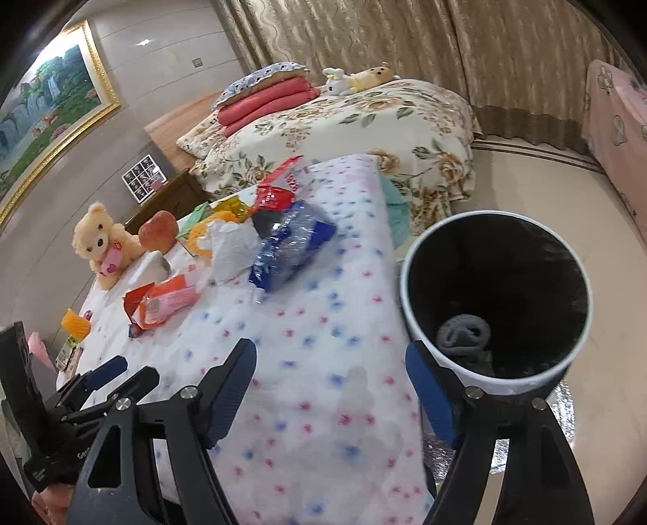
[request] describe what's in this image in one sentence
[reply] Black and blue grippers are in front of a table with a spotted cover holding snack packets and a teddy bear, with a white-rimmed bin lined in black to the right and a flowery bed behind.
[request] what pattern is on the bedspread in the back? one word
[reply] Floral
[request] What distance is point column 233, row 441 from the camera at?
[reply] 0.148 m
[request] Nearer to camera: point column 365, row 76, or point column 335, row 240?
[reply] Point column 335, row 240
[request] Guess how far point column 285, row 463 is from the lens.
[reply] 0.129 m
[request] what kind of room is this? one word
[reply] Bedroom
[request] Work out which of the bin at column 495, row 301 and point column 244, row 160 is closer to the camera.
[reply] The bin at column 495, row 301
